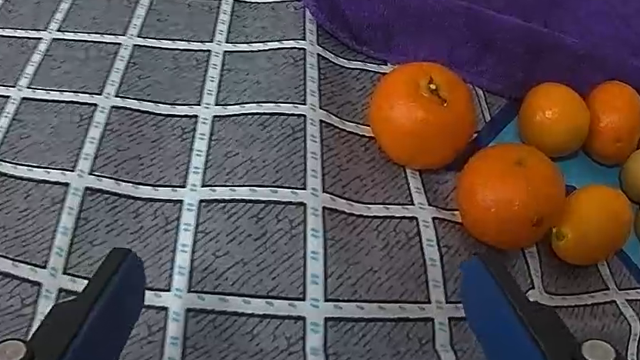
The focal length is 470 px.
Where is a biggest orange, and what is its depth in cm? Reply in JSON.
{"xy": [423, 115], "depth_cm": 16.5}
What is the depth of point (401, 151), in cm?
17.3
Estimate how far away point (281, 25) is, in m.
0.222
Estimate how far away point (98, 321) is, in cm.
8.0
